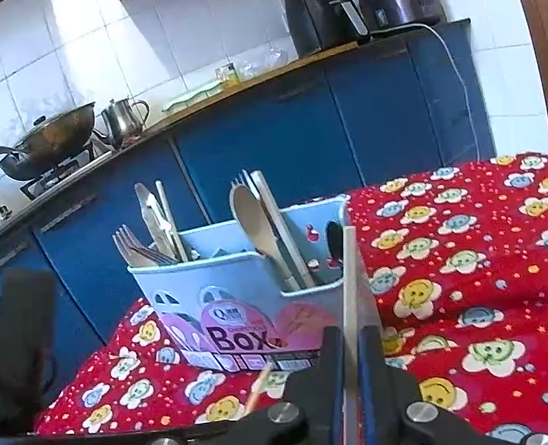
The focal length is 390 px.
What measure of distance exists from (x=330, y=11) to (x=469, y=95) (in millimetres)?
655

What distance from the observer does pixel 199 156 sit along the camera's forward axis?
89.7 cm

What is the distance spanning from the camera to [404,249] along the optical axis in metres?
0.361

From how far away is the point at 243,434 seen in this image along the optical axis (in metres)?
0.072

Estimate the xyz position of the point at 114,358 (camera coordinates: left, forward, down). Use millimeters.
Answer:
(196, 416, 157)

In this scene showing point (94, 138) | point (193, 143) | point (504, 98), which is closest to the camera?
point (193, 143)

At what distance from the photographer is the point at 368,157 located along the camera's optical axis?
1141 millimetres

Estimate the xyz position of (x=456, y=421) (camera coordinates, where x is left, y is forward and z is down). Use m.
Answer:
(-0.037, 0.067, 0.042)

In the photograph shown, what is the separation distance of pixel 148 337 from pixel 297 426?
0.417 meters

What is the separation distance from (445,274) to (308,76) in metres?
0.833

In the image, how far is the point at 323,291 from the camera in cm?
24.9

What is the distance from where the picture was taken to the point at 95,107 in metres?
1.198

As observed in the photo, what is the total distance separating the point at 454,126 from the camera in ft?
4.357

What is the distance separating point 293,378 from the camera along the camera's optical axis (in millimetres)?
94

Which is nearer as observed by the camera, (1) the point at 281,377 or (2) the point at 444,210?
(1) the point at 281,377

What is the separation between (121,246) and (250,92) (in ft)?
2.304

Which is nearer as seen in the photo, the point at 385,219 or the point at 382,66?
the point at 385,219

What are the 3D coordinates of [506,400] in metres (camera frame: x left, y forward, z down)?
(-0.128, 0.173, 0.102)

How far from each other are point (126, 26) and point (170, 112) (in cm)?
38.8

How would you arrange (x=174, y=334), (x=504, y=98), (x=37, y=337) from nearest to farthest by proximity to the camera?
(x=37, y=337) < (x=174, y=334) < (x=504, y=98)

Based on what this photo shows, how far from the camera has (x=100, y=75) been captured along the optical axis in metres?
1.187

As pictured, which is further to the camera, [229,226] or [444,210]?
[444,210]

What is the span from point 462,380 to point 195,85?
1360mm
